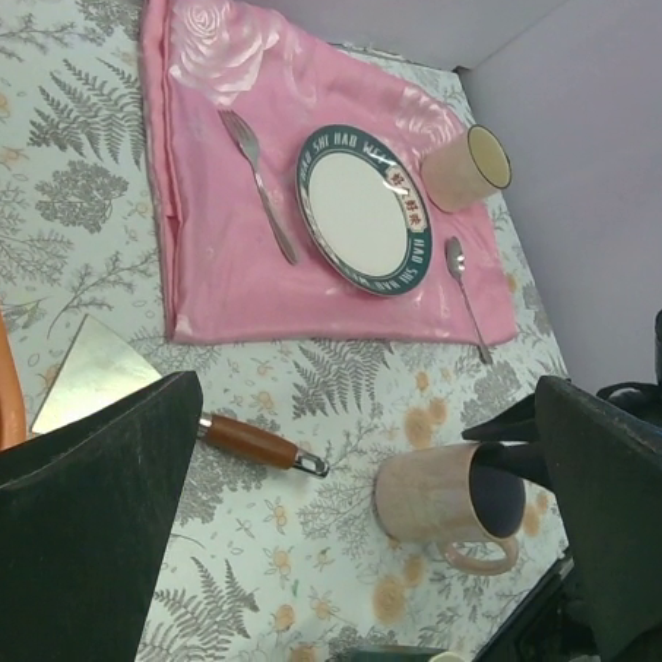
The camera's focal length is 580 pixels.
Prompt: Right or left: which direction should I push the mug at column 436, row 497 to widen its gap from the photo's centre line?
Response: right

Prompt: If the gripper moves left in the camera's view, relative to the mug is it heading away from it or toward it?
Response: away from it

